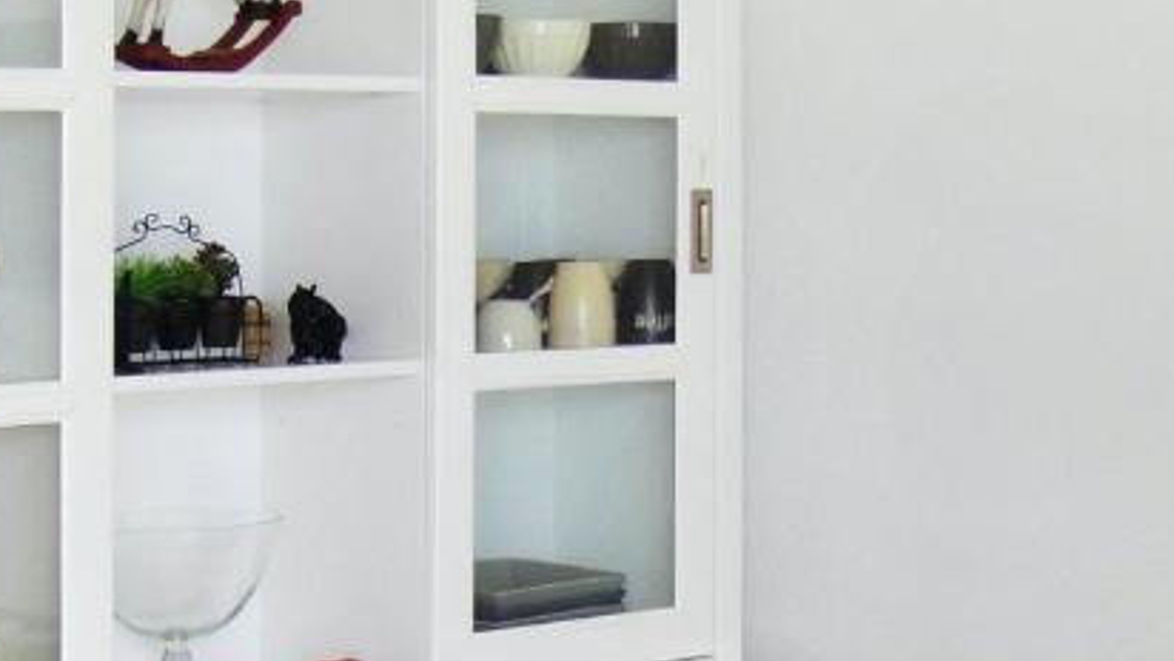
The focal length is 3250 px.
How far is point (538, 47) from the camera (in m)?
3.955
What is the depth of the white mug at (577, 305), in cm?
403.5
